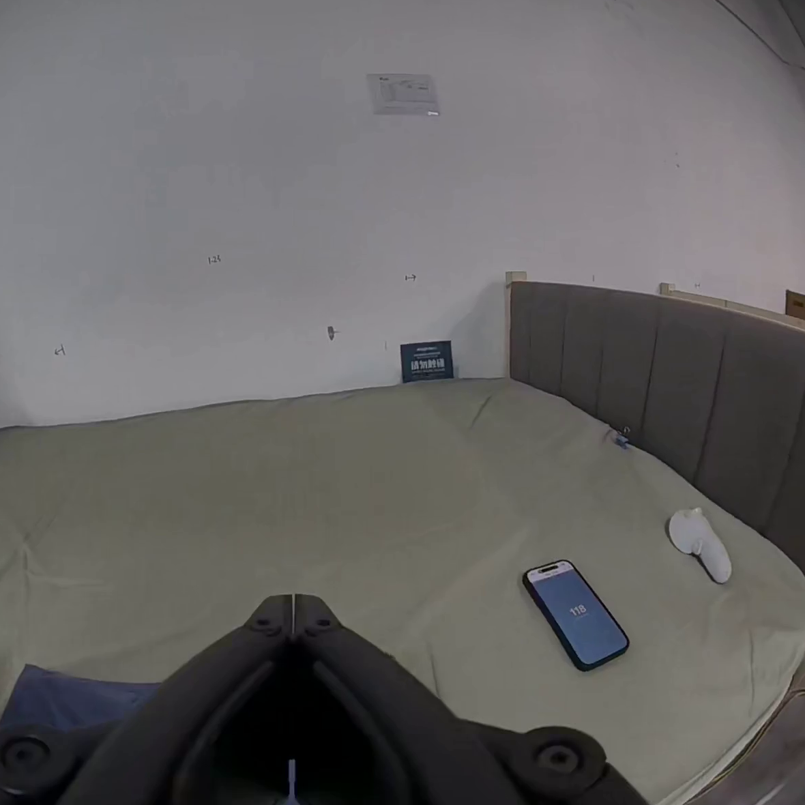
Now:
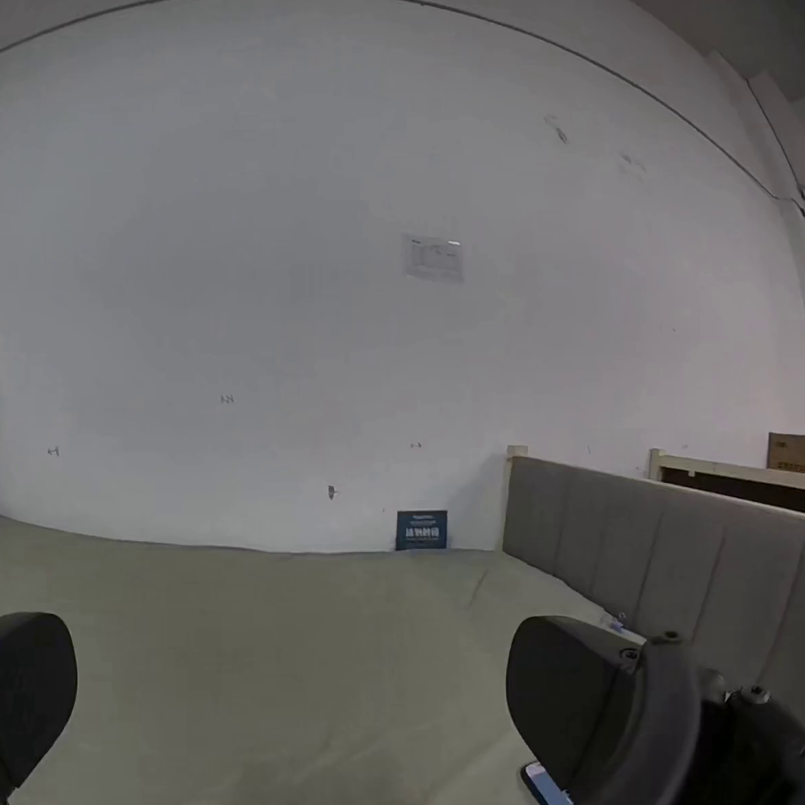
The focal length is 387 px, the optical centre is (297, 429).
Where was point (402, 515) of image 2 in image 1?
[406, 348]
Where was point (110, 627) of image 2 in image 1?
[128, 486]
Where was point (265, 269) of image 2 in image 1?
[229, 128]
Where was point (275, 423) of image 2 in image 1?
[264, 274]
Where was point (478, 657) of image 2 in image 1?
[479, 470]
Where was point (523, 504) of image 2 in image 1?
[524, 329]
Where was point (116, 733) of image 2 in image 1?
[132, 571]
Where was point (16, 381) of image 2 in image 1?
[9, 297]
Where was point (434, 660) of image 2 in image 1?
[434, 473]
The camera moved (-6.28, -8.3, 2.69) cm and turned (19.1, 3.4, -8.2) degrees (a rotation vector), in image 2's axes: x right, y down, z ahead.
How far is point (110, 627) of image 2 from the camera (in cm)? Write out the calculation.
Same point in image 1: (128, 486)
Lens distortion: too large to triangulate
Depth: about 62.1 cm
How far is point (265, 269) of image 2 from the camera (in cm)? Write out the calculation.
Same point in image 1: (229, 128)
Lens distortion: too large to triangulate
Depth: about 120.0 cm
